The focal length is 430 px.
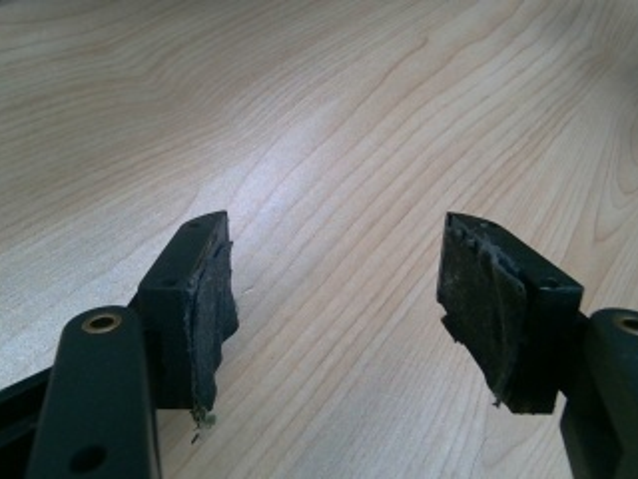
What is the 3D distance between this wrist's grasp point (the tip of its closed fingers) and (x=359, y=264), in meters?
0.044

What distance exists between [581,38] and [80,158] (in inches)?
12.29

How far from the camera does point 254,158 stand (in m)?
0.157

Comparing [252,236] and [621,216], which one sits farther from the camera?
[621,216]

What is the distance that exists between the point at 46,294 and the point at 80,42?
0.301 feet

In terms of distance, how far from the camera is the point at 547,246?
0.652 feet

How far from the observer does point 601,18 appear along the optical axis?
315 millimetres

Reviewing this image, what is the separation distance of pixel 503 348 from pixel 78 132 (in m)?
0.134

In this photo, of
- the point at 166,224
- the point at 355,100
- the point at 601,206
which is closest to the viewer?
the point at 166,224

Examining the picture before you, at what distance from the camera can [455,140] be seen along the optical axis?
0.203 m

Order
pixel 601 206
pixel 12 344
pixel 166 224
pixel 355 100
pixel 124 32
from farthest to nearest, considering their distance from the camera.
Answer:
pixel 601 206 → pixel 355 100 → pixel 124 32 → pixel 166 224 → pixel 12 344

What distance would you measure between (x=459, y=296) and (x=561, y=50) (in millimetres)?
259

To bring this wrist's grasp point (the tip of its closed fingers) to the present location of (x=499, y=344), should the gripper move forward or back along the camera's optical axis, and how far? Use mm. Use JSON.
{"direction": "back", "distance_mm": 39}

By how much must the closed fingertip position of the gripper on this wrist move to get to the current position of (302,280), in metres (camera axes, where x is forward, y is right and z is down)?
(0.031, -0.009, 0.006)

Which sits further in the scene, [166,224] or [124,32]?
[124,32]

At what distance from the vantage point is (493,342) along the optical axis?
0.076 m

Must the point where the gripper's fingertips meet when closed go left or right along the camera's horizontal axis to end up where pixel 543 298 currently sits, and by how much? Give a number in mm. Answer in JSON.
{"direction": "right", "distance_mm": 30}

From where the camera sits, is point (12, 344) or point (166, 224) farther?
point (166, 224)

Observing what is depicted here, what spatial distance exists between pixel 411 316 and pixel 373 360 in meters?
0.023

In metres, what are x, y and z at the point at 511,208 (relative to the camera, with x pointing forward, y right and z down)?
(0.199, 0.086, -0.014)

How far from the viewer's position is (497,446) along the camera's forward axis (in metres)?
0.149

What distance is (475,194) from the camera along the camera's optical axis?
194 millimetres

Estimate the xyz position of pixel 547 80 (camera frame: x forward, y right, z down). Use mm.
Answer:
(255, 130, -91)

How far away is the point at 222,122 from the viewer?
0.516ft

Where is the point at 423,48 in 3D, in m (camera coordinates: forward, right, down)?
(0.222, 0.053, -0.097)

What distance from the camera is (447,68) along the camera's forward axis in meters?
0.223

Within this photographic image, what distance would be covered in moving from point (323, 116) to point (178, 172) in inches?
2.62
